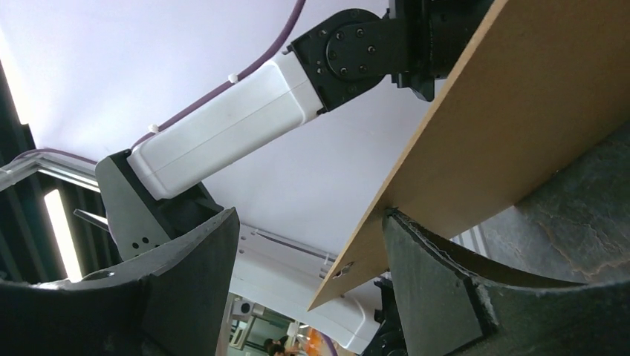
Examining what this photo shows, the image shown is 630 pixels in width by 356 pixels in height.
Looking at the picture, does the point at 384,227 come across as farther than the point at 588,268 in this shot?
No

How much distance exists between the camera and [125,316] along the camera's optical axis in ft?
0.20

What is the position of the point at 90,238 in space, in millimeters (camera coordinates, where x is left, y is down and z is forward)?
(1401, 373, 2000)

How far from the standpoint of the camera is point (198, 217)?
1.098 feet

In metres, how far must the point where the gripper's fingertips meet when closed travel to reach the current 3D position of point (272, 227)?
0.60

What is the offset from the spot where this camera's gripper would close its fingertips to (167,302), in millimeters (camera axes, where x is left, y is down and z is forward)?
(34, 13, -73)

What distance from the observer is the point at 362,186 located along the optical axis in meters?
0.63

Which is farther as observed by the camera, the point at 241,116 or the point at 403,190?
the point at 241,116

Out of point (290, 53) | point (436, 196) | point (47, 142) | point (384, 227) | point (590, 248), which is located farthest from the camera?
point (47, 142)

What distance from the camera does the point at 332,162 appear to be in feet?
2.00

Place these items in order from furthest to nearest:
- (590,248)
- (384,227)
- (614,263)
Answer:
(590,248) → (614,263) → (384,227)

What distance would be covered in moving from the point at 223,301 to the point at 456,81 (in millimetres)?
114

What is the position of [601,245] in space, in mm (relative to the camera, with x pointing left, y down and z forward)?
(-245, 56, 270)

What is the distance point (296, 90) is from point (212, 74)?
38.2cm

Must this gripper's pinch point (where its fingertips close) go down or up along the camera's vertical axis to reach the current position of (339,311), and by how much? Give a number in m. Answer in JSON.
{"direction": "down", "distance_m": 0.116}

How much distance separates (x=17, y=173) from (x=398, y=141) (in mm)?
811

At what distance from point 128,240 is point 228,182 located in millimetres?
399

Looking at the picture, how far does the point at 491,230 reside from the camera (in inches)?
17.40

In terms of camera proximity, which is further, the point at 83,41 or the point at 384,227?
the point at 83,41

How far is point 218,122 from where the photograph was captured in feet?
0.85

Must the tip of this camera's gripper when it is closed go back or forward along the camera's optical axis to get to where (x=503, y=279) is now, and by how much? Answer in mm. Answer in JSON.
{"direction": "back", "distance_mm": 82}

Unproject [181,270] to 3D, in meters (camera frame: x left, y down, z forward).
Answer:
(0.035, 0.024, 0.085)

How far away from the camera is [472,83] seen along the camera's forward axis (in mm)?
104

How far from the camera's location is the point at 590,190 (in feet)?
0.98

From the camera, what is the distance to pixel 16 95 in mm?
687

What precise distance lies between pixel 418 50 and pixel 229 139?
161 mm

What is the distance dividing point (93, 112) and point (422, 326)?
0.78m
